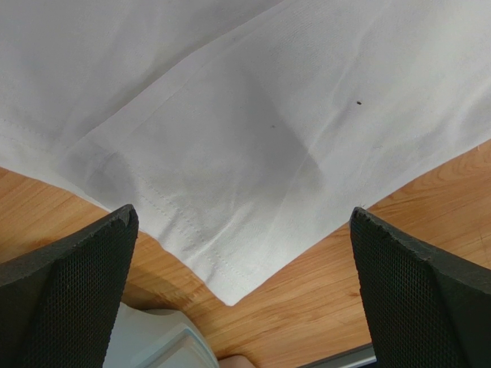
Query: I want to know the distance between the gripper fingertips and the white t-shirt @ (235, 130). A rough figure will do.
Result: About 4 cm
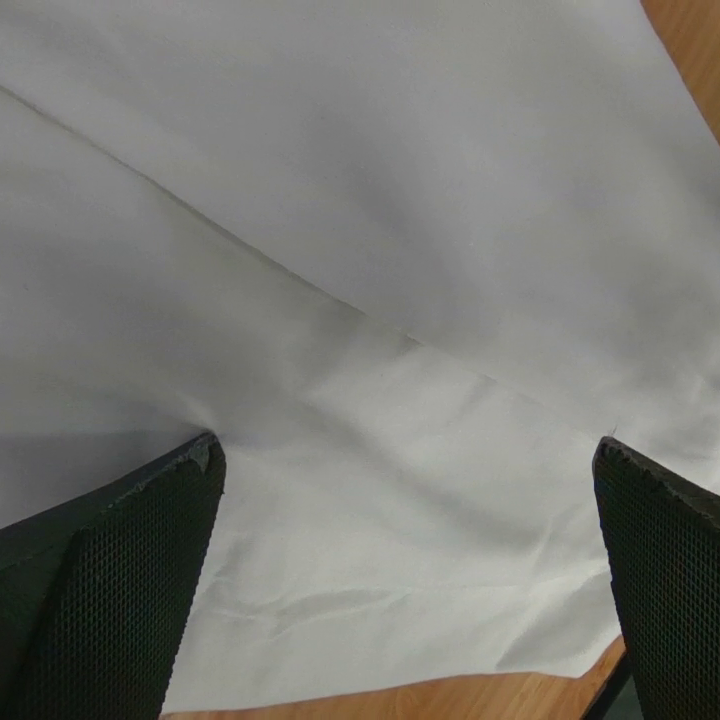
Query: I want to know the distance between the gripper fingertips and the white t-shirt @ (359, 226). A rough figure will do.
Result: About 5 cm
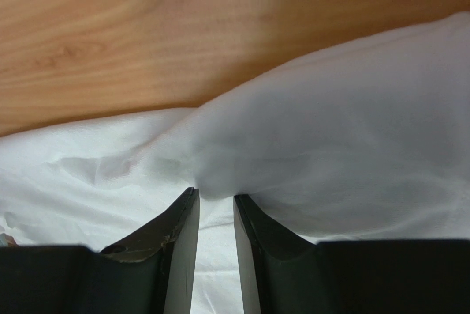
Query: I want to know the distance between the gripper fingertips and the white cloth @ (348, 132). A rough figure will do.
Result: About 8 cm
